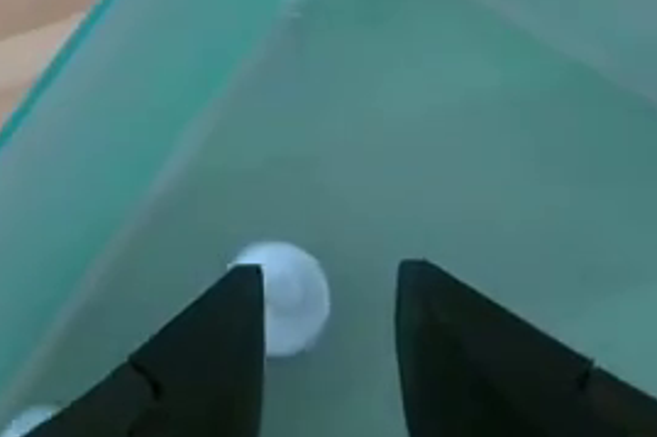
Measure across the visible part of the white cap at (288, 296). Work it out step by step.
Physical span ≈ 2.2 cm
Opposite edges: (269, 243), (308, 349)
Apparent span = √((308 − 269)² + (349 − 243)²) = 113 px
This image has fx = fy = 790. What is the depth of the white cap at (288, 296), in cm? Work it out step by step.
Depth = focal length × physical span ÷ apparent span = 790 × 2.2 ÷ 113 = 15.4 cm
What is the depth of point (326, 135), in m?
0.170
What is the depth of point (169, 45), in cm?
17.2
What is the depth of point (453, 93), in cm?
17.2
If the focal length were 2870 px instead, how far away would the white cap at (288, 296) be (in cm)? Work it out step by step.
Depth = focal length × physical span ÷ apparent span = 2870 × 2.2 ÷ 113 = 55.9 cm
